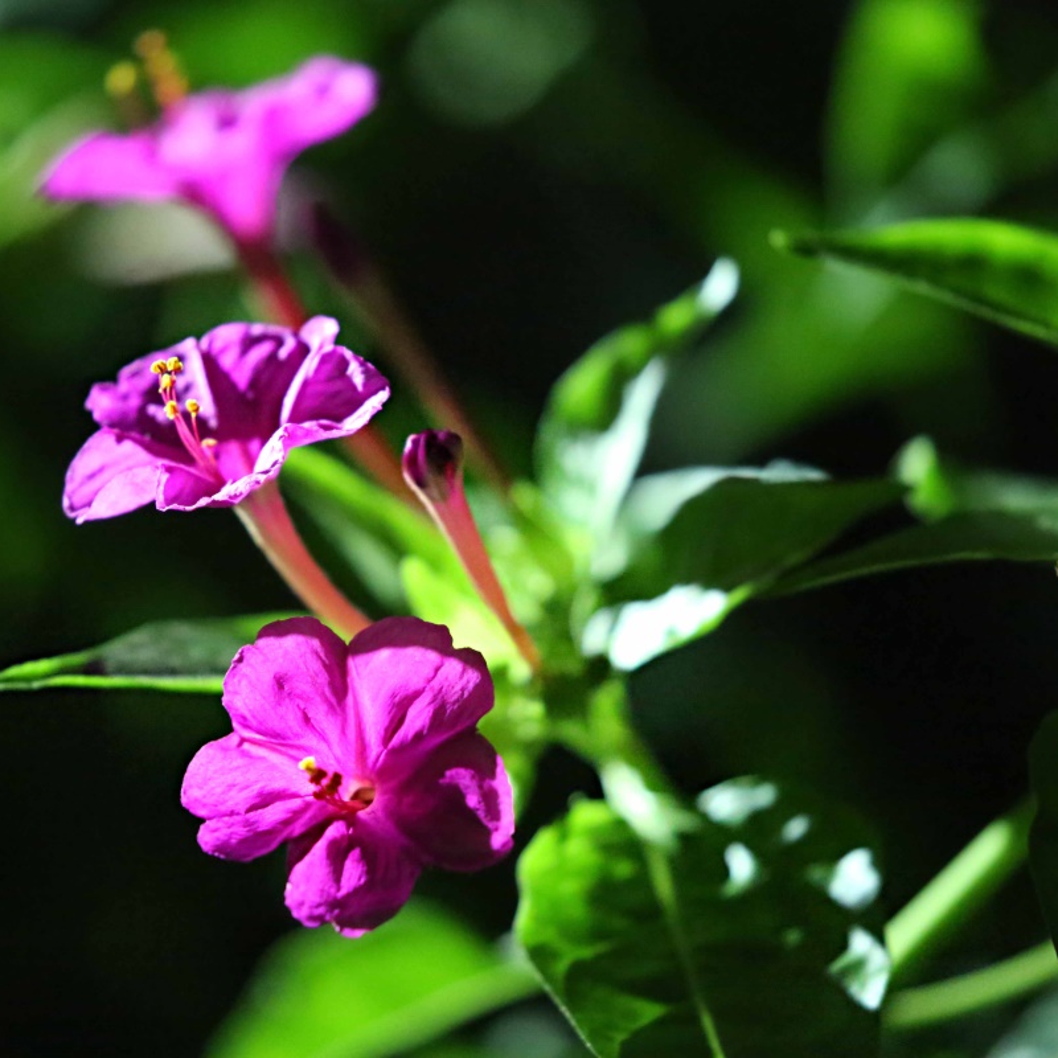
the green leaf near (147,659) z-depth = 0.171 m.
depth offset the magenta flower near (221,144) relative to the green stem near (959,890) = 0.030 m.
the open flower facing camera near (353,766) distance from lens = 0.169 m.
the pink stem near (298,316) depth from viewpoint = 0.214 m.
